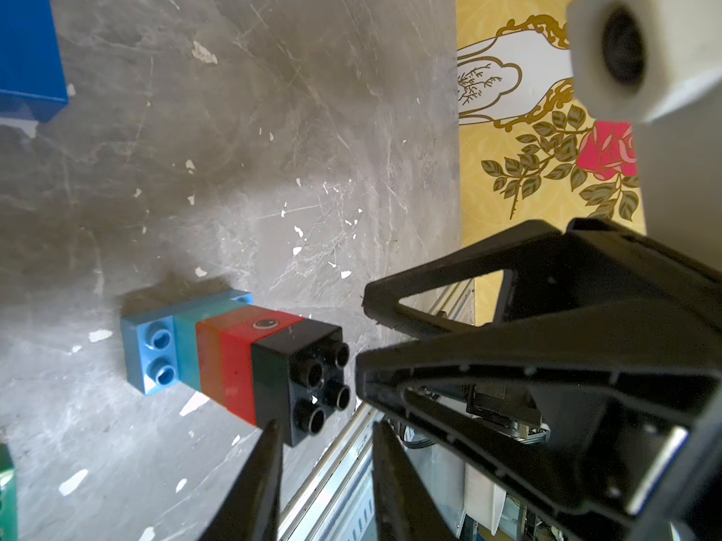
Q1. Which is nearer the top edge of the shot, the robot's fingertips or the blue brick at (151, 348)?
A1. the blue brick at (151, 348)

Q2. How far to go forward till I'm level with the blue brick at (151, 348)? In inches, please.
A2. 1.8 inches

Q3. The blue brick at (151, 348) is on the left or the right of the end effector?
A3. left

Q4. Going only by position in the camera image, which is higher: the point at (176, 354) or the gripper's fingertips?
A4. the point at (176, 354)

